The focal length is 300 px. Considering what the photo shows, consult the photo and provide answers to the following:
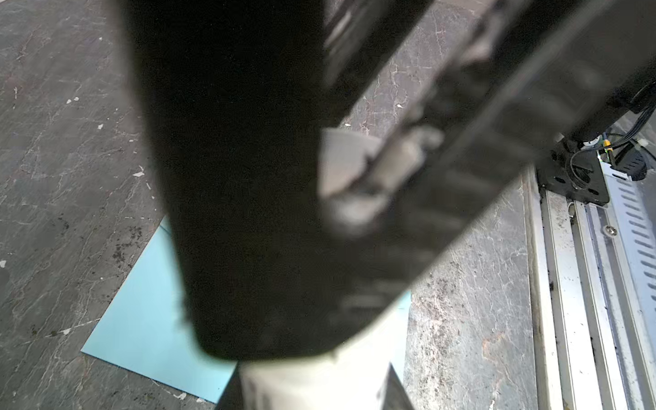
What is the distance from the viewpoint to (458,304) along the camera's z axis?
0.883 feet

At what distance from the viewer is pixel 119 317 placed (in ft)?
0.729

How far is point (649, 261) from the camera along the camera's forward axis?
0.318 m

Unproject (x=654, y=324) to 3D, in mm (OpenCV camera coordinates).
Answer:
(279, 94, 286)

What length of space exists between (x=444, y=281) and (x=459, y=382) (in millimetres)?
70

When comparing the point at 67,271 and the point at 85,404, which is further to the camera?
the point at 67,271

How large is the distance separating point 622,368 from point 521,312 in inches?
3.09

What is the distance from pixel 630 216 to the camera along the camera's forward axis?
1.128ft

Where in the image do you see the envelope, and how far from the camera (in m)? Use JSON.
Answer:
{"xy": [144, 318], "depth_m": 0.225}

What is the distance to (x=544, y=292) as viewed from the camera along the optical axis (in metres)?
0.288

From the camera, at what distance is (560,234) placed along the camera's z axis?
1.053 ft

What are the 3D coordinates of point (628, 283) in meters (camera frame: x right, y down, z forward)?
(0.277, 0.066, 0.302)

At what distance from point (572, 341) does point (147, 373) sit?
1.072 feet

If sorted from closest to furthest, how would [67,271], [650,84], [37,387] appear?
1. [37,387]
2. [67,271]
3. [650,84]

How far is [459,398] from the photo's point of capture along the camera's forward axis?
0.777ft

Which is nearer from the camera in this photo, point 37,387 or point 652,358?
point 37,387

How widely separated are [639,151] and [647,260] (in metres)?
0.154

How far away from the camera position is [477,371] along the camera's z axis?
0.813ft
